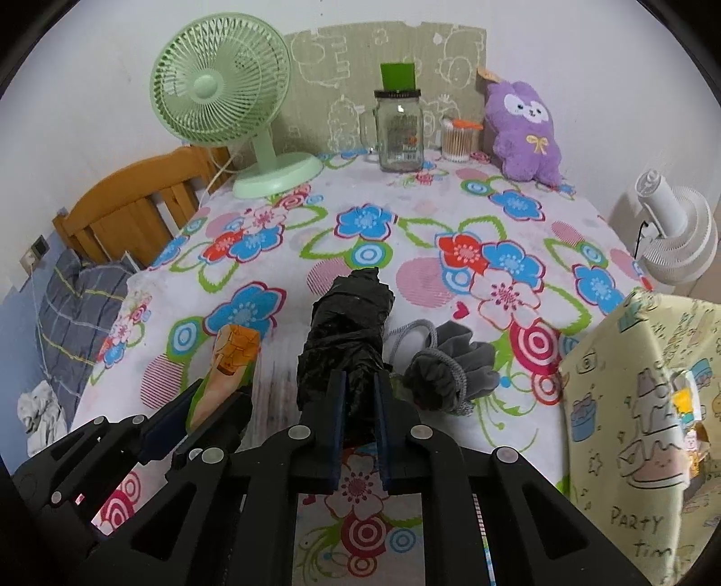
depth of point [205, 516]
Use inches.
1.7 inches
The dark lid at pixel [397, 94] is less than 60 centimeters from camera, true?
yep
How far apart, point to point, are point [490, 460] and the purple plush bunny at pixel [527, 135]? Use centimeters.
48.3 centimeters
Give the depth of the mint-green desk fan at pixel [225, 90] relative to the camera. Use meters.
0.239 meters
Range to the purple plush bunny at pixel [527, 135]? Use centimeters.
32.7 centimeters
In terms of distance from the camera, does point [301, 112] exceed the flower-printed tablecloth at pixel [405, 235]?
yep
